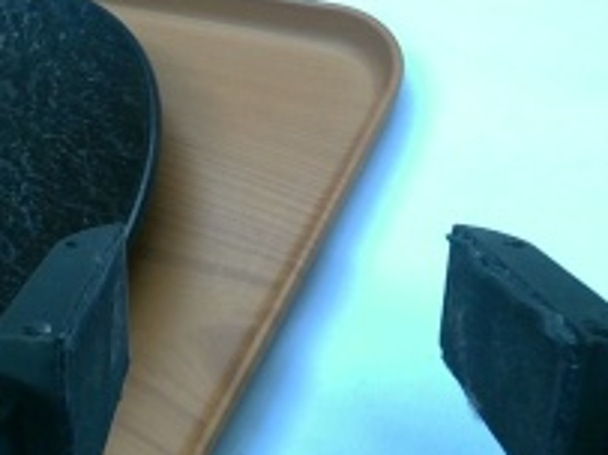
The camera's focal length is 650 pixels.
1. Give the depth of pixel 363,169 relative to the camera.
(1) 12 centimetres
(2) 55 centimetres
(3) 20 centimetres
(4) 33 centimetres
3
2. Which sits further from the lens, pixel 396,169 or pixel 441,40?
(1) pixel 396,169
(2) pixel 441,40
2
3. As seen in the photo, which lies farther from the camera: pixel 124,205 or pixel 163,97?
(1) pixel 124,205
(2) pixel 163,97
2
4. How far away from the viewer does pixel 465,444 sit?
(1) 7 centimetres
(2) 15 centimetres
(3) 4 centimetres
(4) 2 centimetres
2
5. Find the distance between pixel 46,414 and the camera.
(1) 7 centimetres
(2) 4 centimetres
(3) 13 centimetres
1
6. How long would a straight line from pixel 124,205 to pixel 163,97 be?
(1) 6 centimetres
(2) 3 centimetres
1
